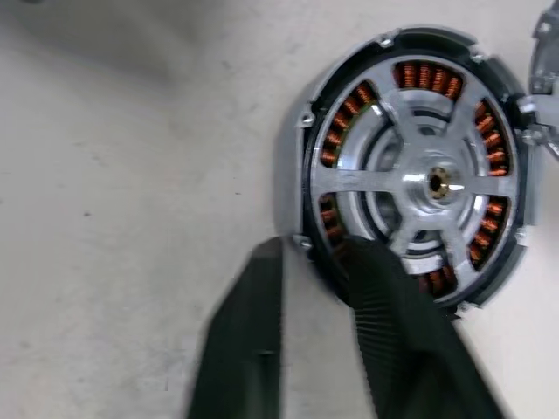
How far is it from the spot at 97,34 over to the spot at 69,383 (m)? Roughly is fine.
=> 0.10 m.
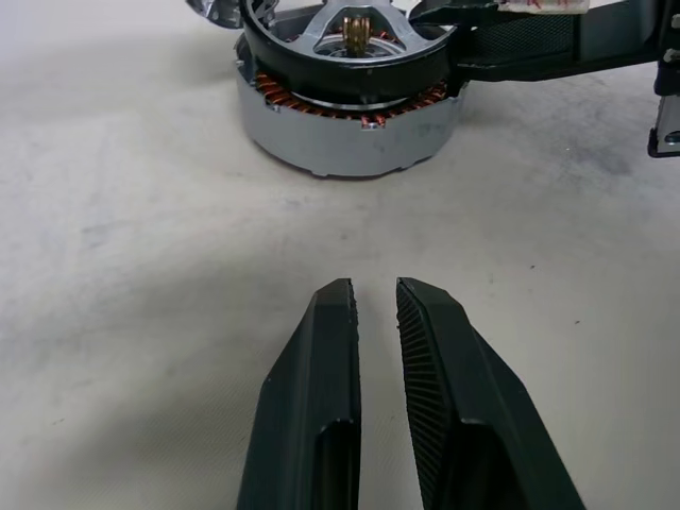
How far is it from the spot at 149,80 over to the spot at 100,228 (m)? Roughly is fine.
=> 0.09 m.
